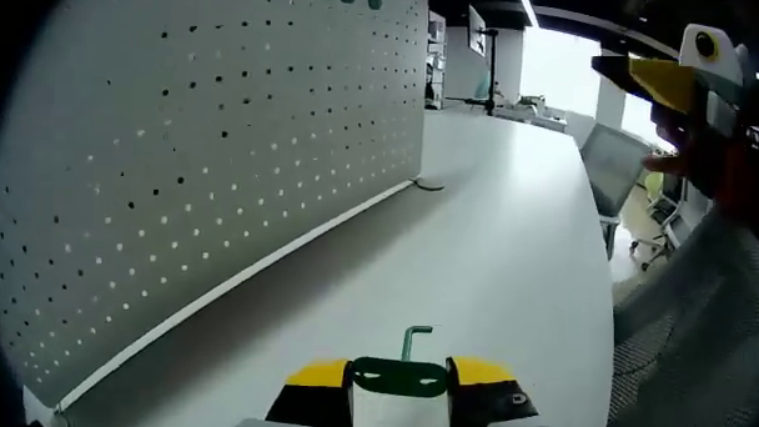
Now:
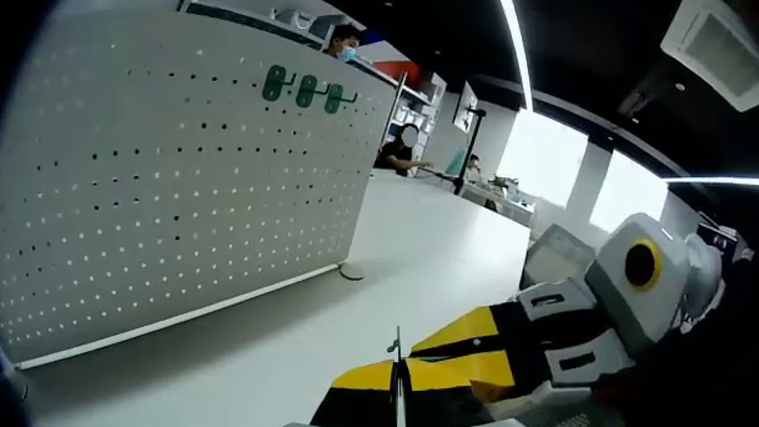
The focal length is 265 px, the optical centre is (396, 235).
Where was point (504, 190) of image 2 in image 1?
[534, 107]
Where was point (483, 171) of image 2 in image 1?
[507, 94]
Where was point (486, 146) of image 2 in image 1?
[502, 70]
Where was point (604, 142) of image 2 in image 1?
[618, 47]
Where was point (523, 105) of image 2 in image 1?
[528, 23]
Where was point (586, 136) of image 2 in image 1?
[598, 43]
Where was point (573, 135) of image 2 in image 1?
[585, 44]
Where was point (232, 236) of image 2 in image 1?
[298, 151]
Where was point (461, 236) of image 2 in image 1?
[515, 145]
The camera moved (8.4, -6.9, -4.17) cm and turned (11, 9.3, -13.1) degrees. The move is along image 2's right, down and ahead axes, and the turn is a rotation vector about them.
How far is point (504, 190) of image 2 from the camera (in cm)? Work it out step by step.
Match in image 1: (534, 107)
Lens distortion: too large to triangulate
Depth by eye ≈ 344.5 cm
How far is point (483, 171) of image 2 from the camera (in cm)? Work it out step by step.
Match in image 1: (507, 94)
Lens distortion: too large to triangulate
Depth by eye ≈ 525.1 cm
